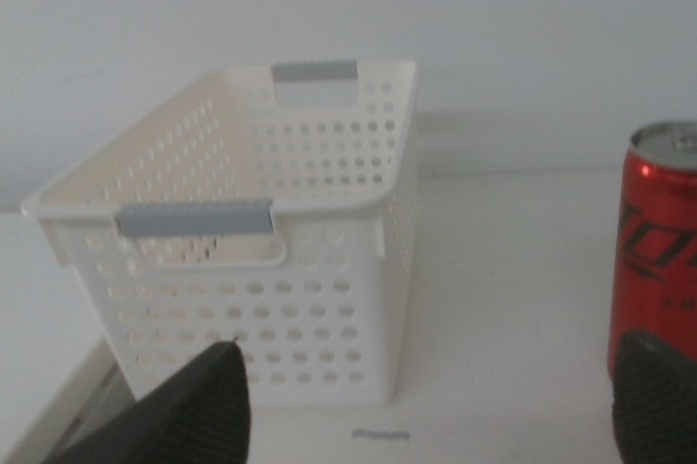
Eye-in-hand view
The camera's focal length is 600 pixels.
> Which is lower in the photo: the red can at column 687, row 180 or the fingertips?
The fingertips are lower in the photo.
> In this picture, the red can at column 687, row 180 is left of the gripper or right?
Right, judging by the image.
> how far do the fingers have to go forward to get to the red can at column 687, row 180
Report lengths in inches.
About 5.7 in.
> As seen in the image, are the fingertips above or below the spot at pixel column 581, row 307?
The fingertips appear below the spot at pixel column 581, row 307 in the image.
